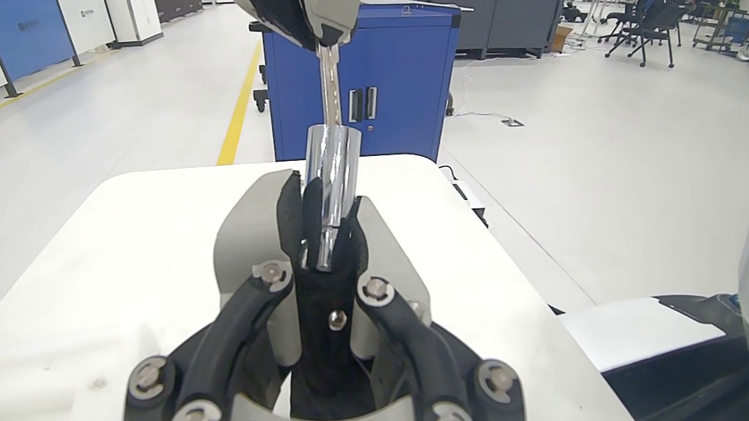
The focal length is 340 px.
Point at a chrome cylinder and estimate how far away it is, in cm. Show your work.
Pixel: (335, 146)
Edges: (321, 270), (336, 124)
Apparent size = √((336 - 321)² + (270 - 124)²) = 147 px
Real size ≈ 4.9 cm
Depth = focal length × real size / apparent size = 340 × 4.9 / 147 = 11.3 cm
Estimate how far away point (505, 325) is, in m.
0.323
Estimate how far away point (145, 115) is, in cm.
271.2
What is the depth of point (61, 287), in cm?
37.8
